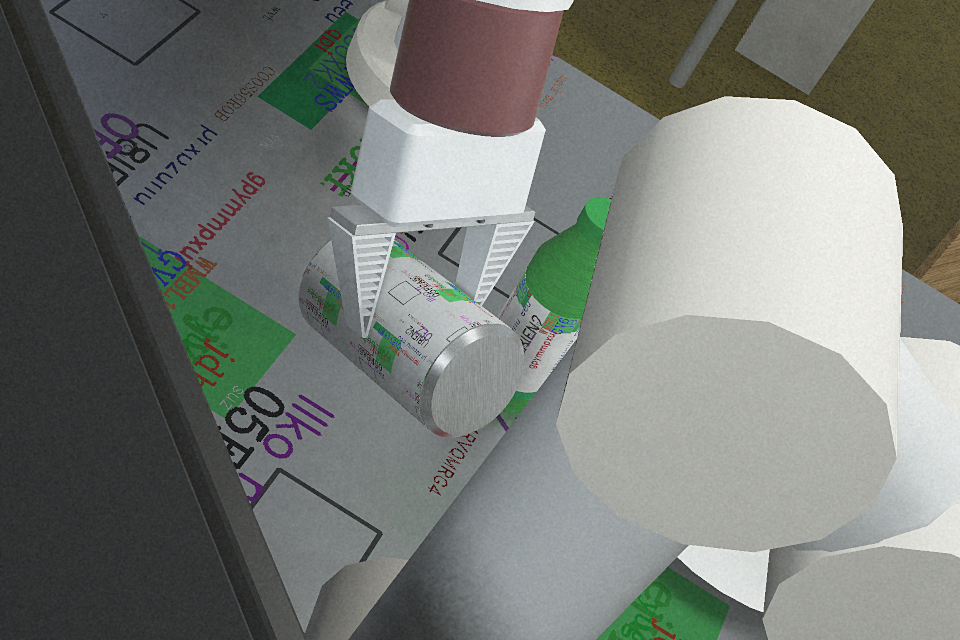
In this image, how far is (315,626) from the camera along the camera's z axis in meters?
0.72

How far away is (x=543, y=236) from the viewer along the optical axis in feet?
3.86

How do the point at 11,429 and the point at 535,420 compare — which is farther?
the point at 535,420

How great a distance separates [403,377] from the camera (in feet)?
2.58

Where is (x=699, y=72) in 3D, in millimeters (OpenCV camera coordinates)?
(365, -411, 2618)

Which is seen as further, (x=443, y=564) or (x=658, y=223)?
(x=443, y=564)

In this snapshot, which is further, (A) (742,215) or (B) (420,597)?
(B) (420,597)

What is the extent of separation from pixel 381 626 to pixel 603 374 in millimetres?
222

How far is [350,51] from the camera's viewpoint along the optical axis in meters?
1.21

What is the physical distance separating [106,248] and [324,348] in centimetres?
62.3

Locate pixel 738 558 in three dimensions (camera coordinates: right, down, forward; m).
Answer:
(0.169, 0.156, 1.030)

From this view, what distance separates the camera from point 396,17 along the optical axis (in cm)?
122.4

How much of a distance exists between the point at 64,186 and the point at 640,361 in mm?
168

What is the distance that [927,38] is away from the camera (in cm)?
298.9

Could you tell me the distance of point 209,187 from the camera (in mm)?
1079

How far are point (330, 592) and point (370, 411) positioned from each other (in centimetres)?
28.2

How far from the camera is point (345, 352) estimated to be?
0.83 meters

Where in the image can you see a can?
(421, 342)
